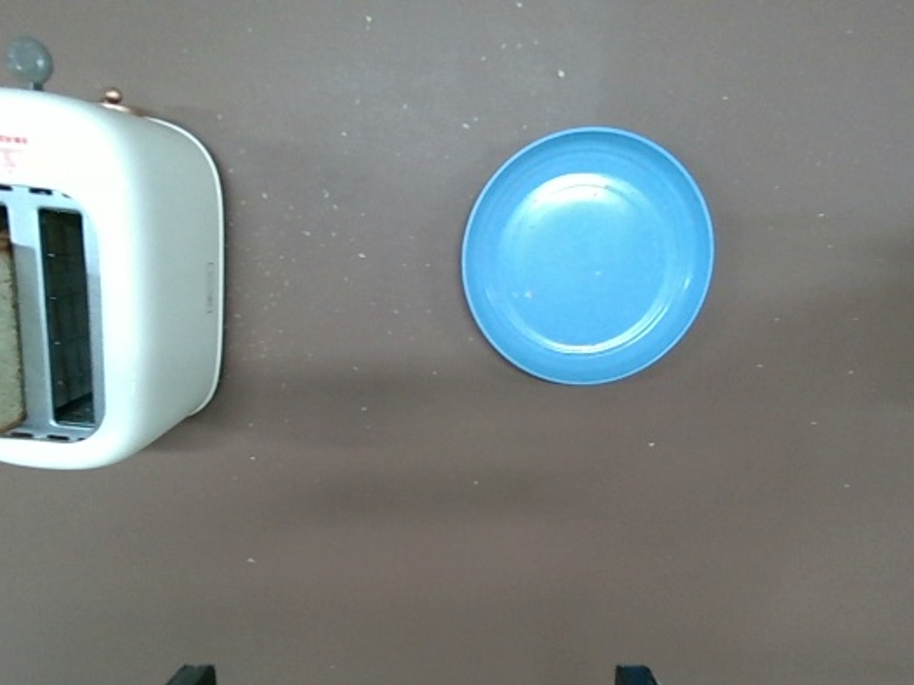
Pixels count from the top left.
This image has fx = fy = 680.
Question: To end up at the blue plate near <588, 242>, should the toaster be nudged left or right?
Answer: right

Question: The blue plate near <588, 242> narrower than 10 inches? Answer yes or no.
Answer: Yes

